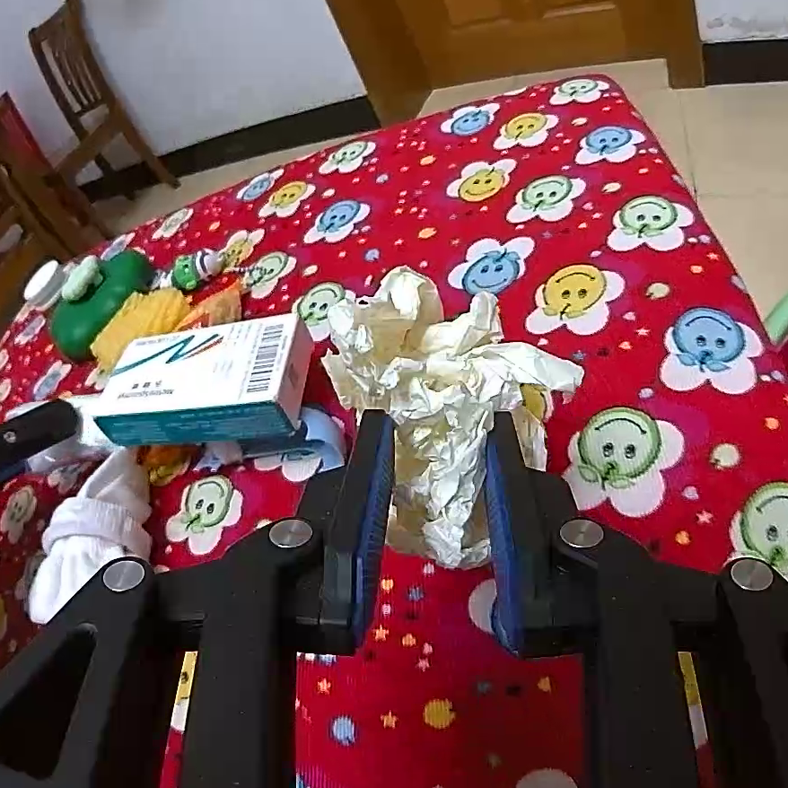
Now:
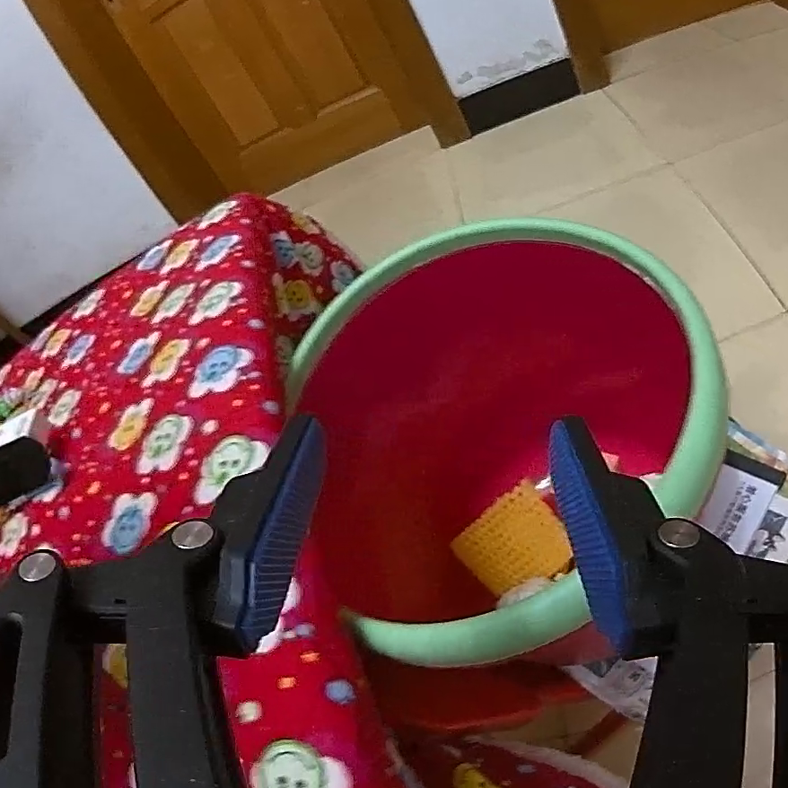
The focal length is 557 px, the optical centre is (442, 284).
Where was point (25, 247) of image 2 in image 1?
[187, 75]
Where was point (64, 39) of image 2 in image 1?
out of view
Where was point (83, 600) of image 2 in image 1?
on the gripper
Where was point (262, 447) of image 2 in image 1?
out of view
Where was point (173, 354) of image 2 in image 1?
[583, 290]
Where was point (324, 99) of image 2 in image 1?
[556, 1]
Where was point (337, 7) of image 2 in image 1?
out of view
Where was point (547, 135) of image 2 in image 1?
[786, 111]
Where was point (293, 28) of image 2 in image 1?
out of view
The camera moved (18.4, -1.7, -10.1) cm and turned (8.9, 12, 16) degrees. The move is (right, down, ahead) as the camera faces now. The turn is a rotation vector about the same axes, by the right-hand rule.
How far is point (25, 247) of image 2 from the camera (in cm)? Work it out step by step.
Same point in image 1: (187, 75)
Lens distortion: too large to triangulate
Depth by eye ≈ 164.8 cm
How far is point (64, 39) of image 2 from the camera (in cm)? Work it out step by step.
Same point in image 1: out of view, so can't triangulate
Depth by eye ≈ 123.2 cm
